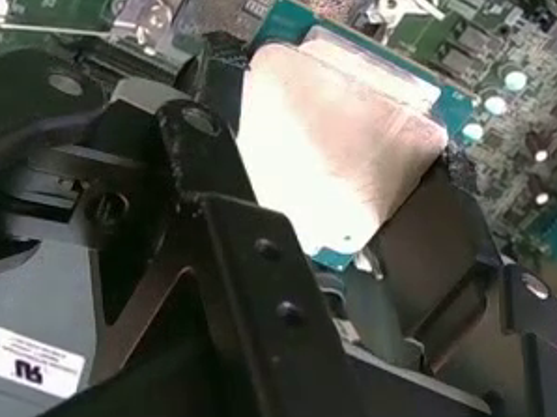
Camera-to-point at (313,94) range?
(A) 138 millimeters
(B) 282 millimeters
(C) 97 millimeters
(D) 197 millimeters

(A)

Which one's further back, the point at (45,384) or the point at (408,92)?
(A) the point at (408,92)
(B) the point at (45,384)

(B)

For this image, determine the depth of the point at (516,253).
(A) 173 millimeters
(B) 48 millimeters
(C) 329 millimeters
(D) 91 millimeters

(C)

